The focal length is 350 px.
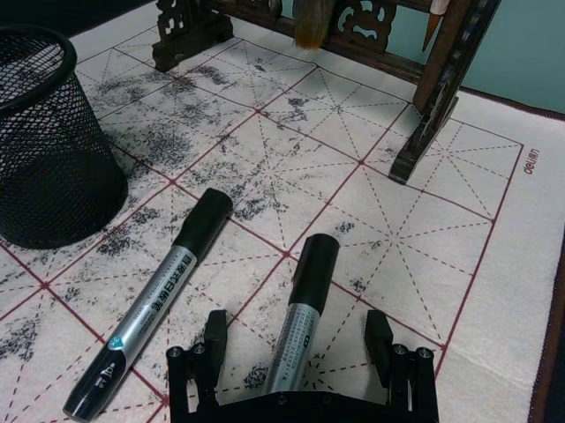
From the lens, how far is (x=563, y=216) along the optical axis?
0.769ft

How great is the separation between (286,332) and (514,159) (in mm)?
231

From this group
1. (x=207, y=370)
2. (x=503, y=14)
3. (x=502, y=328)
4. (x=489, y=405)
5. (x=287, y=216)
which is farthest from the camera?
(x=503, y=14)

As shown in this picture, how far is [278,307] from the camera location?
194mm

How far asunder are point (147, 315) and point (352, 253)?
0.12 metres

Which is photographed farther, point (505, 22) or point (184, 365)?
point (505, 22)

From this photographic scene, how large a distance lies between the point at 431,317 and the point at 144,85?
305 mm

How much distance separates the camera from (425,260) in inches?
8.39

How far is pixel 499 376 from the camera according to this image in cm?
17.1

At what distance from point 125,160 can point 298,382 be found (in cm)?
20.0

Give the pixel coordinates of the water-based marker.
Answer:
(300, 330)

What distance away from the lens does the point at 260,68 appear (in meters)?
0.35

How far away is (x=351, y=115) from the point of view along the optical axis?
0.30 m

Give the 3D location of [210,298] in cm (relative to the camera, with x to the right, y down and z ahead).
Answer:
(-3.9, 4.9, 19.6)

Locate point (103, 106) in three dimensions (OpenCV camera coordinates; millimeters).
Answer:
(-155, -93, 303)

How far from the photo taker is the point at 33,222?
0.19 metres

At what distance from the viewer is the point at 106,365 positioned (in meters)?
0.16

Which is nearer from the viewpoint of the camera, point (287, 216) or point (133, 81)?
point (287, 216)
